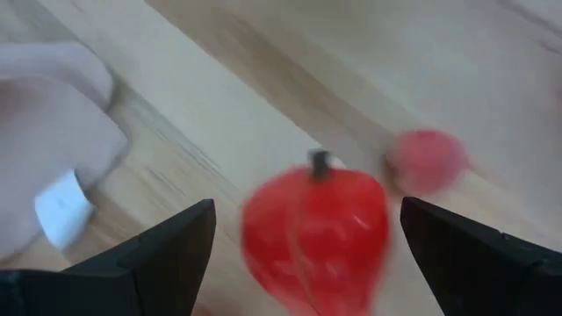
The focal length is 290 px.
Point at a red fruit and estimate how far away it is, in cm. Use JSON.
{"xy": [314, 218], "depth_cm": 8.9}
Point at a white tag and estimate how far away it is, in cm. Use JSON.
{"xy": [63, 206], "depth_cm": 14.0}
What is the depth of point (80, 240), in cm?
14.3
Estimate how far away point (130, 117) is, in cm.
15.4
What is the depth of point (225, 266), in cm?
13.6
